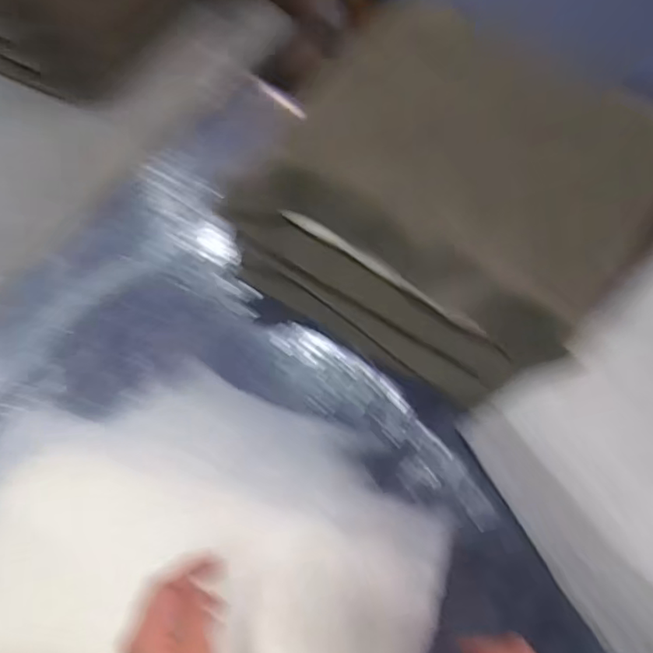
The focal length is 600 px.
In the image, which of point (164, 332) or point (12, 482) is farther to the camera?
point (164, 332)

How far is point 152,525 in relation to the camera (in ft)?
2.15

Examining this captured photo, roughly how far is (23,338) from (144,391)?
212 millimetres

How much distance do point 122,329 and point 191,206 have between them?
212 mm

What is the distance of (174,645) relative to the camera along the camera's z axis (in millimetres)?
461

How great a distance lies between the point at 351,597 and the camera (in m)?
0.60

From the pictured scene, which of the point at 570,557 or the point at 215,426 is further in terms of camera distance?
the point at 215,426

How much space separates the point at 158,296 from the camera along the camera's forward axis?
82.9 cm

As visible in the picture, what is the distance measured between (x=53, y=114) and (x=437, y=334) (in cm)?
79.6

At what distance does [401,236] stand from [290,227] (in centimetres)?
14.5

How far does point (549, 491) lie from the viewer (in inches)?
24.91

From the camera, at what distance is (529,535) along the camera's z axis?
0.67 metres

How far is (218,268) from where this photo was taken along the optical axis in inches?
32.61

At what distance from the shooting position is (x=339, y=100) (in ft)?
2.54

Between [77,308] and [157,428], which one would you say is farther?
[77,308]

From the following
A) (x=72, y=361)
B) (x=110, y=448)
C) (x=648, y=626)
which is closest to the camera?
(x=648, y=626)

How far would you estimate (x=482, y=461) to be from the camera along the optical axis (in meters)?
0.68

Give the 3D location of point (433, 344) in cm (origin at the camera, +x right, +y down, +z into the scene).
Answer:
(12.1, 2.0, 67.8)

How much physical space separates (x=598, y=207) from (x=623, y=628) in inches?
18.70

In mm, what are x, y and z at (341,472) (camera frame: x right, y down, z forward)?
(17, 167, 690)

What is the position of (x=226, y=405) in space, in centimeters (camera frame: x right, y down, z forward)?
(-12.4, 9.8, 75.4)

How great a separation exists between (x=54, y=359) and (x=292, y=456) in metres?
0.35

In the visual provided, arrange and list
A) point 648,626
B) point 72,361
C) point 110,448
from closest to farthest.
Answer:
1. point 648,626
2. point 110,448
3. point 72,361
